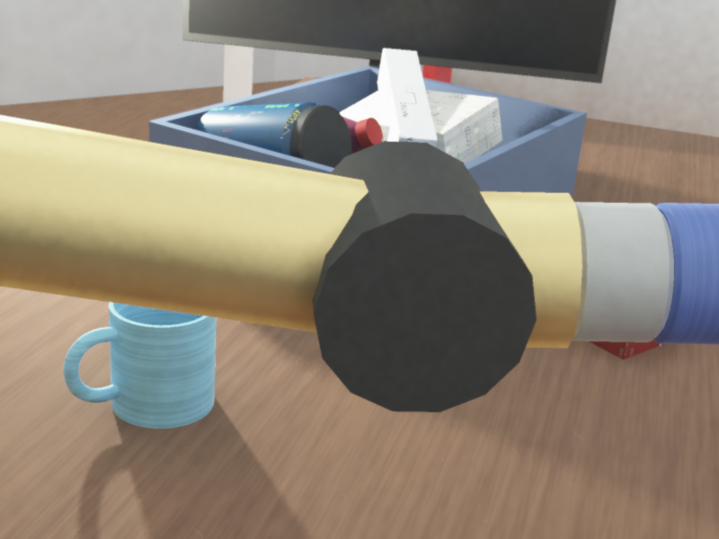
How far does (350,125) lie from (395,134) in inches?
2.05

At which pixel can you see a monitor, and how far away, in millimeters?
[421, 29], 1351 millimeters

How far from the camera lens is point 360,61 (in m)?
5.099

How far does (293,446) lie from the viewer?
0.688 m

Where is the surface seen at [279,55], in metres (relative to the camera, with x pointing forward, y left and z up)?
(4.785, 0.387, 1.032)

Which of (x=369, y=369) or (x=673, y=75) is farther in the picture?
(x=673, y=75)

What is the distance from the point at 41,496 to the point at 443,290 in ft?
1.121

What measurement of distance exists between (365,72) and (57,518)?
80.0 cm

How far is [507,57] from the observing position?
1.351m

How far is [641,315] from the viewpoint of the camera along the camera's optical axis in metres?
0.427

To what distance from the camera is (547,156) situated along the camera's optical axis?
1075 mm

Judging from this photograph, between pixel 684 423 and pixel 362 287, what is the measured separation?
449 millimetres

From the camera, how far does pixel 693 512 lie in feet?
2.144

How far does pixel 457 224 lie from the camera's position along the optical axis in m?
0.391

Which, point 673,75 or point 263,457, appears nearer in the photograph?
point 263,457

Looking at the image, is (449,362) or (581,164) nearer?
(449,362)

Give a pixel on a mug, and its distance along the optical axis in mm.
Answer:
(151, 366), 675 mm

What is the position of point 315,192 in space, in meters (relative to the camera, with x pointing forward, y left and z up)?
(0.418, 0.018, 0.032)

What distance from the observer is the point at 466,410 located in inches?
29.54
